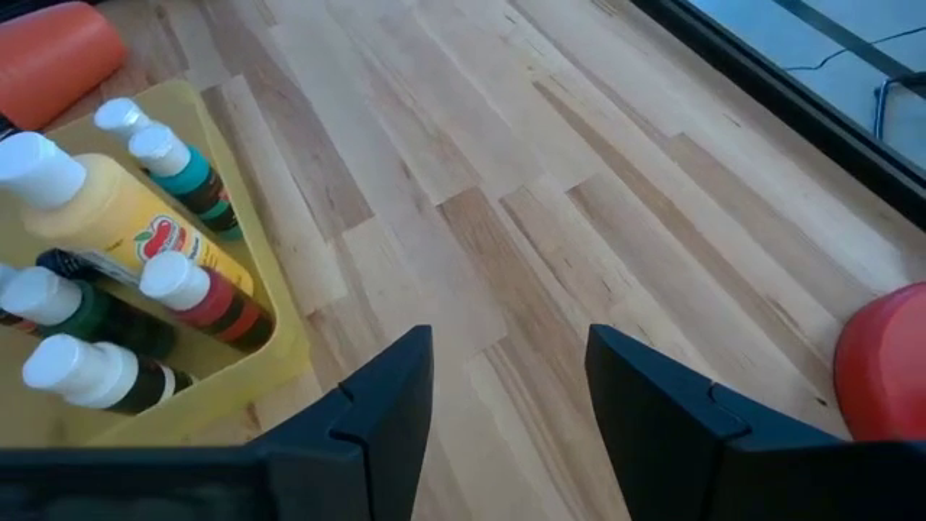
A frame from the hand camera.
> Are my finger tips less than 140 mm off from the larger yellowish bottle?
no
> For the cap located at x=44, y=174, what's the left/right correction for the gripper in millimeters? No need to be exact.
199 left
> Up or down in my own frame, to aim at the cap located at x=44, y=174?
up
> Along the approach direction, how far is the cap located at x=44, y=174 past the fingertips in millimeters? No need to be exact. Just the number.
107
